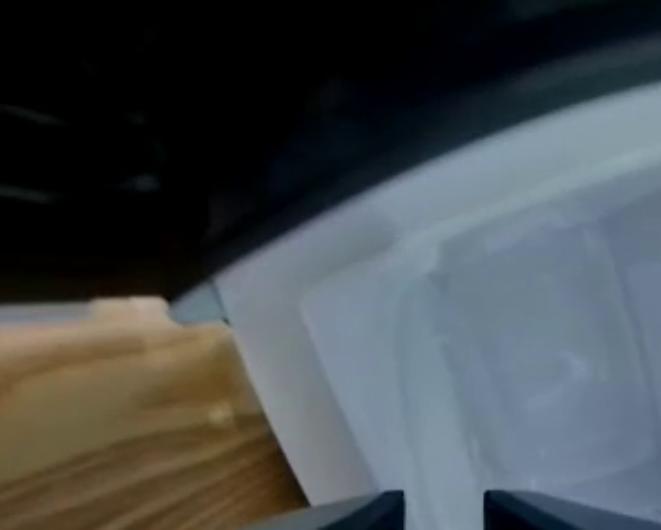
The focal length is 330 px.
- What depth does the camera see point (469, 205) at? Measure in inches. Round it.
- 3in
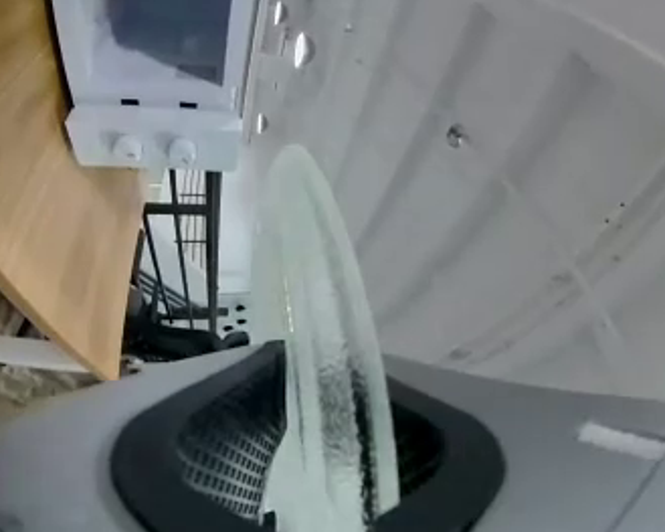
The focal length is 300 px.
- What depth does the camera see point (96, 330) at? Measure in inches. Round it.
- 19in
